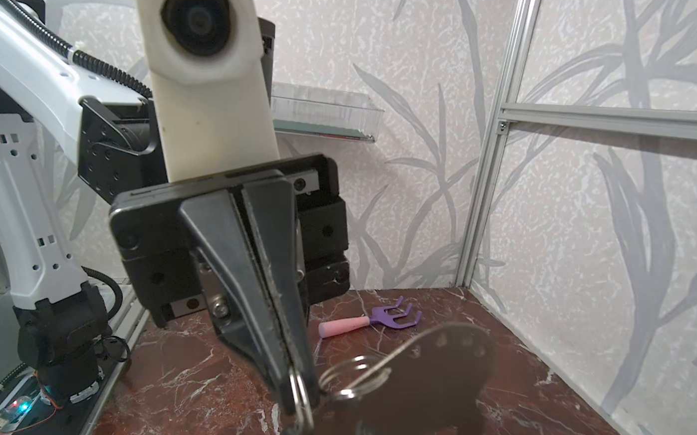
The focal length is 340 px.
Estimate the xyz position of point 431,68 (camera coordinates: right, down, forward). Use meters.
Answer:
(0.169, -0.288, 0.745)

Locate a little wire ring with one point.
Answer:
[306, 414]

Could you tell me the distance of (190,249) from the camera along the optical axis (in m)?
0.131

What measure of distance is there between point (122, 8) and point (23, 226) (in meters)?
0.441

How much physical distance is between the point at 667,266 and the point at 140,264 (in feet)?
2.068

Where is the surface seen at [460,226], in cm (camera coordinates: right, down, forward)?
(27.5, 2.6, 86.7)

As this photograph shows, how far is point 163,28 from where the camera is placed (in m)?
0.106

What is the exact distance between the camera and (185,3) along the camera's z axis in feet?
0.347

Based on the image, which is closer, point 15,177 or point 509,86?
point 15,177

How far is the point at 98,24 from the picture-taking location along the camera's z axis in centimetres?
59.2

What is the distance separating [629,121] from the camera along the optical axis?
0.518 meters

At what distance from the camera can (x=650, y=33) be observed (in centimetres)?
53.5

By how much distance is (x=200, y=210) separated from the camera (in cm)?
12.4

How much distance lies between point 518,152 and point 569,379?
0.423 m

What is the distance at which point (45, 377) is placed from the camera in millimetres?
377

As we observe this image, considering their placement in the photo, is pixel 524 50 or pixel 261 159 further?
pixel 524 50

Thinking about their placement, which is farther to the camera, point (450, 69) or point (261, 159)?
point (450, 69)

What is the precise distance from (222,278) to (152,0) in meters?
0.081
